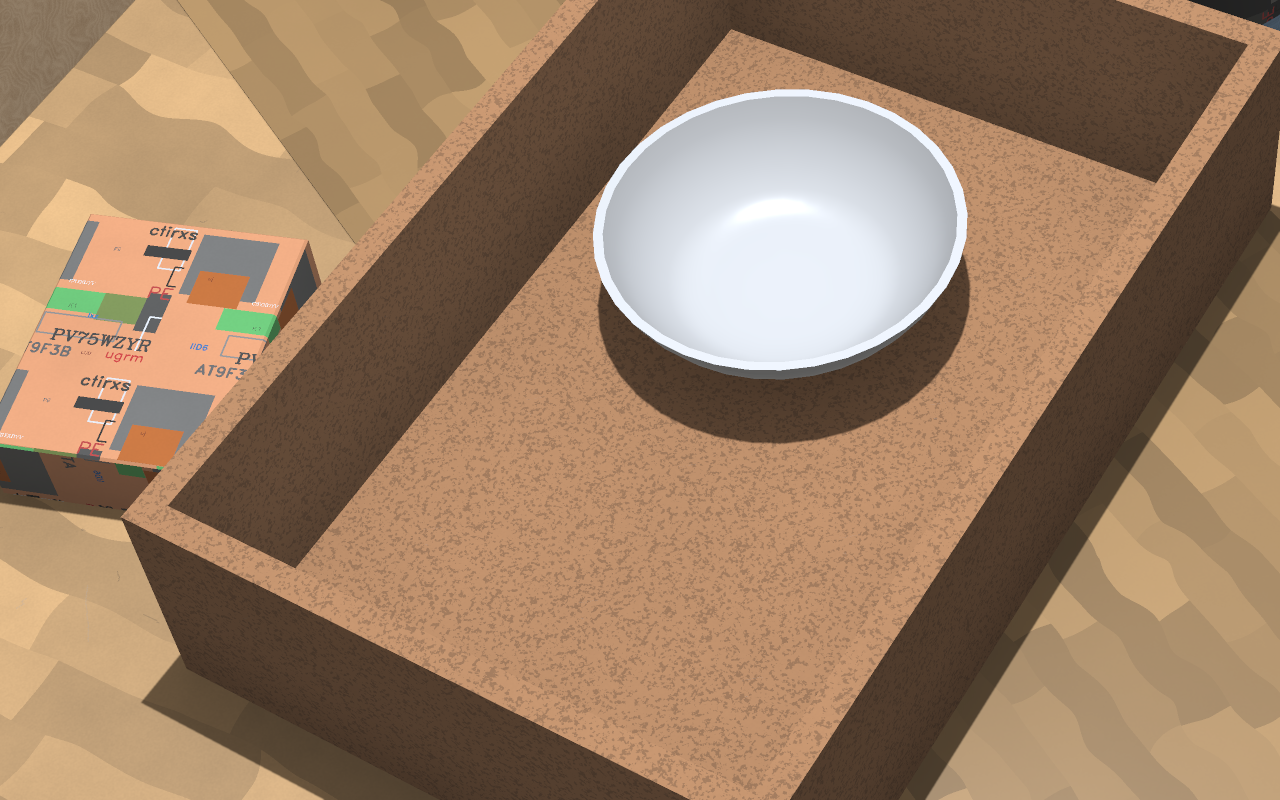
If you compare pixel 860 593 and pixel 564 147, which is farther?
pixel 564 147

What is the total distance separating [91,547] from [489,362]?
0.435ft

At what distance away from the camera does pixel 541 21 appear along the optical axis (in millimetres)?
943

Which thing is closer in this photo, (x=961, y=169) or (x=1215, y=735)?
(x=1215, y=735)

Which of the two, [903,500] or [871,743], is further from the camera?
[903,500]

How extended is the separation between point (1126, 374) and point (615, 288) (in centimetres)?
15.2

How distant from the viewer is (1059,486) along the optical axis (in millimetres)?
764

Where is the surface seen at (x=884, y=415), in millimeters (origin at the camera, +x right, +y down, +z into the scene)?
(73, 5, 819)

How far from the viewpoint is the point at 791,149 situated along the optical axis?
867 mm

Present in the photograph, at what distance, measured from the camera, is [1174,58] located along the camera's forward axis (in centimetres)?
81.8

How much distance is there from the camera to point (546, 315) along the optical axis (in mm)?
857

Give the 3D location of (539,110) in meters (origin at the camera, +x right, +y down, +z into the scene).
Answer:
(-0.030, -0.087, 0.831)

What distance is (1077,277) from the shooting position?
0.844m

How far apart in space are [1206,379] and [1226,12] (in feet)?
0.377

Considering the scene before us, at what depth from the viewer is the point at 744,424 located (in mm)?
822

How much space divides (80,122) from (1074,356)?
0.377 m

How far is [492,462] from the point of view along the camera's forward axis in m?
0.823
